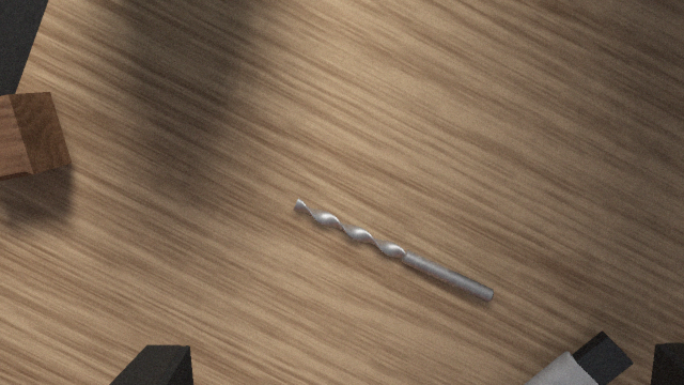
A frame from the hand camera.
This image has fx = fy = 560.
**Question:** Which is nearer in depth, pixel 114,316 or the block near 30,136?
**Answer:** Looking at pixel 114,316 and the block near 30,136, what sits nearer the lens is the block near 30,136.

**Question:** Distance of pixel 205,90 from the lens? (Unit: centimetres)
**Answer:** Pixel 205,90 has a depth from the camera of 16.3 cm.

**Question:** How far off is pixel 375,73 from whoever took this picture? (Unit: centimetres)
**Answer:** Looking through the camera, pixel 375,73 is about 15.9 cm away.

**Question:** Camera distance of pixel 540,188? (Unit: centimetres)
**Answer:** Relative to the camera, pixel 540,188 sits at a depth of 16.3 cm.

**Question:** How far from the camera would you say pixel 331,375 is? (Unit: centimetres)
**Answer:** Pixel 331,375 appears at a camera distance of 18.0 cm.

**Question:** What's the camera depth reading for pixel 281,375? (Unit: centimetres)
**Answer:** Pixel 281,375 is at a depth of 18.1 cm.

